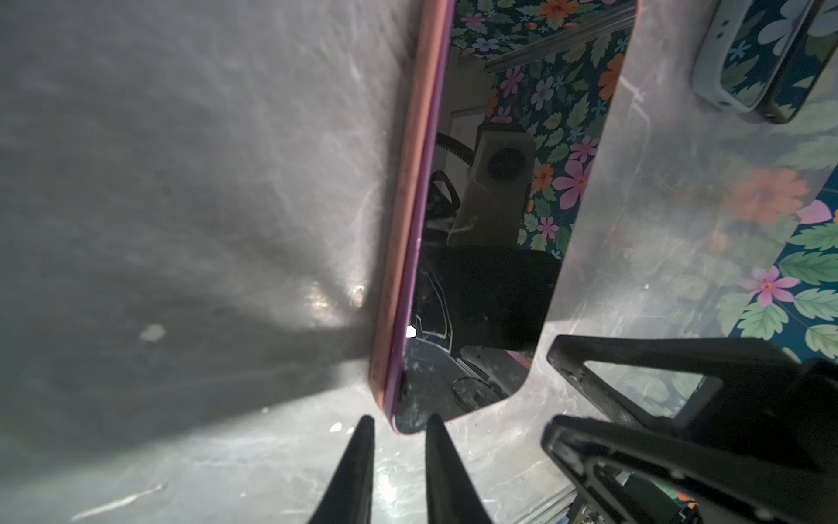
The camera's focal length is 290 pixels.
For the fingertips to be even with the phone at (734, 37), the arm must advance 10 centimeters.
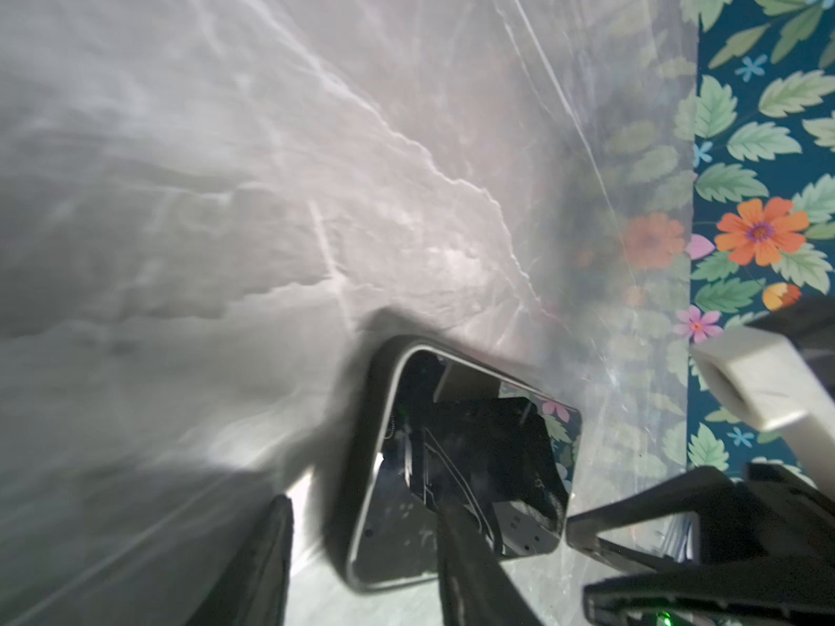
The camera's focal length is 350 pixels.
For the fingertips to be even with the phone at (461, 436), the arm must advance 4 centimeters.
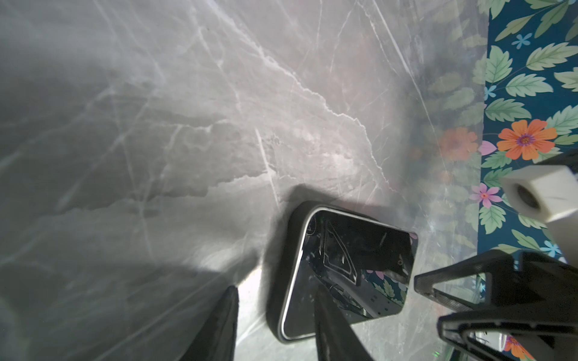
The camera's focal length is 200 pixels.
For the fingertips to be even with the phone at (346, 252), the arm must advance 4 centimeters.
